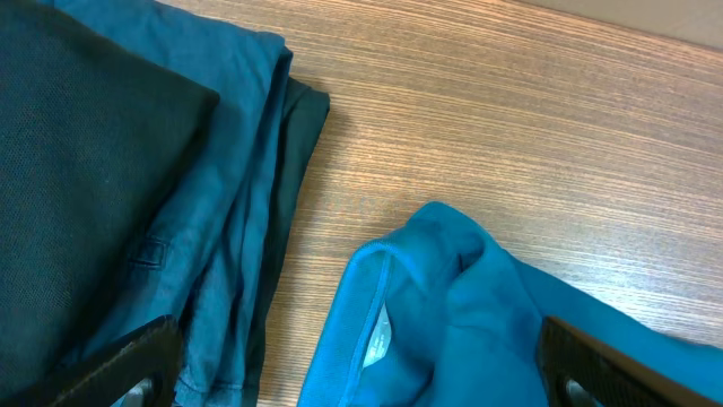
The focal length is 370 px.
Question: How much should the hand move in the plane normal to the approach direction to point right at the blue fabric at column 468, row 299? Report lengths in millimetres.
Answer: Right 74 mm, then down 97 mm.

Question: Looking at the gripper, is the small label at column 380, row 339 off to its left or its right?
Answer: Right.

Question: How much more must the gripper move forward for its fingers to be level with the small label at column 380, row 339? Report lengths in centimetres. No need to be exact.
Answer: 12 cm.

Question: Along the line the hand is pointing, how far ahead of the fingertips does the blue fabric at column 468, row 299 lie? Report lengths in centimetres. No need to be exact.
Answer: 13 cm.

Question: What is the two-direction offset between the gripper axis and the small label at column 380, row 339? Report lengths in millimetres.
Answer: Right 13 mm, then down 124 mm.

